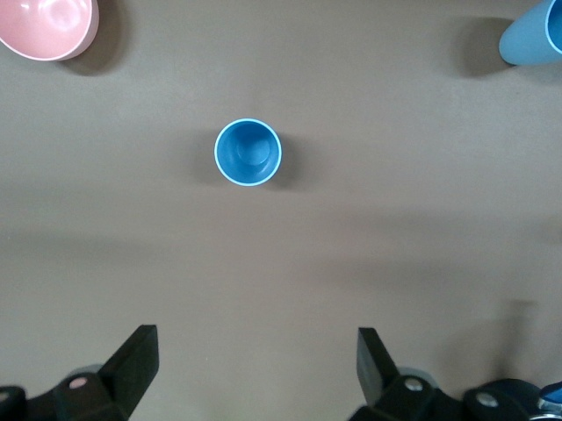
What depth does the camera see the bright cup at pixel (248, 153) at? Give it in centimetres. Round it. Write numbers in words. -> Fifty centimetres
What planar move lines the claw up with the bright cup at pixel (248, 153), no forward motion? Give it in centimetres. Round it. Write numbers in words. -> Left by four centimetres and up by eleven centimetres
